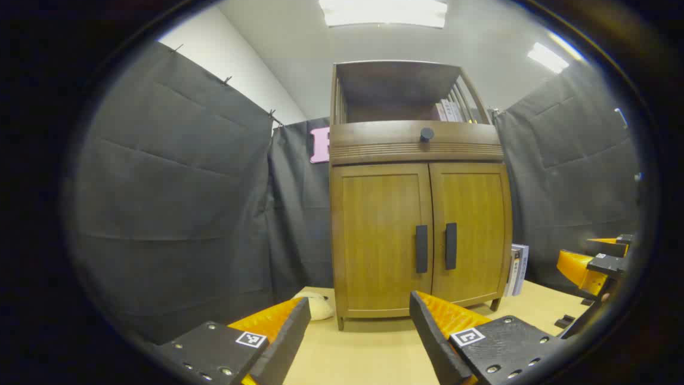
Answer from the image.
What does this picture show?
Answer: A wide-angle robot gripper view shows a brown wooden cabinet with two closed doors on a light surface, surrounded by black curtains, with black and orange gripper parts in the foreground.
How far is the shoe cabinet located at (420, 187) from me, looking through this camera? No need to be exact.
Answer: 56 centimeters
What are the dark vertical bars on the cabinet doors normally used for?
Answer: They are handles, used for pulling the doors open and pushing them closed.
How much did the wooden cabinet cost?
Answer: The photo doesn't show its price, so I can't tell.
